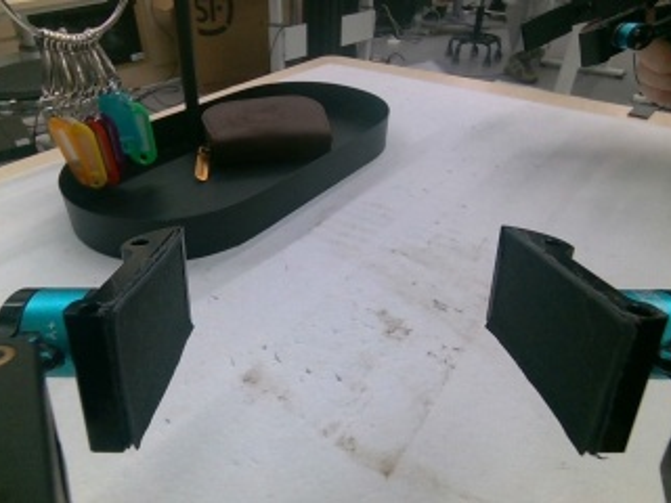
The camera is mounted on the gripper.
Verify: the point at column 657, row 137 has smaller depth from the camera than the point at column 317, row 151. Write 1 for yes and 0 for no.
0
Verify: the point at column 212, row 193 has smaller depth from the camera than the point at column 623, row 277. Write 1 for yes and 0 for no.
0
Verify: the point at column 628, row 204 has smaller depth from the camera than the point at column 428, row 235. Write 1 for yes and 0 for no.
0
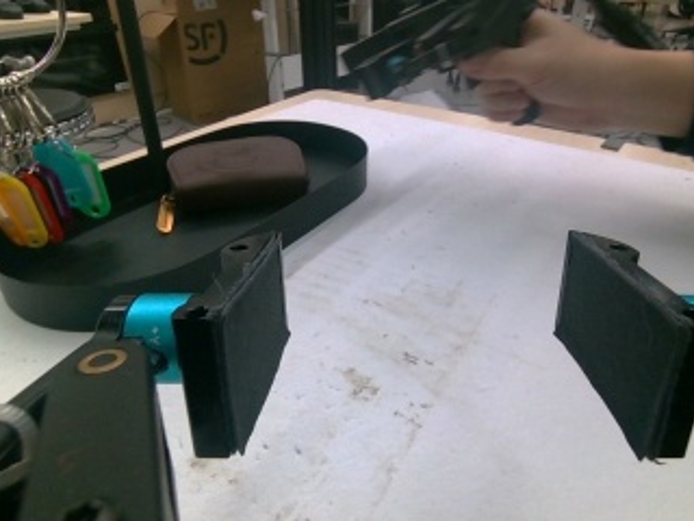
Verify: the point at column 387, row 233 has smaller depth from the camera than the point at column 85, row 59. Write 1 for yes and 0 for no.
1
Verify: the point at column 528, row 380 has smaller depth from the camera than the point at column 81, row 59. Write 1 for yes and 0 for no.
1
Verify: the point at column 376, row 46 has smaller depth from the camera than the point at column 259, row 361. Write 1 for yes and 0 for no.
0
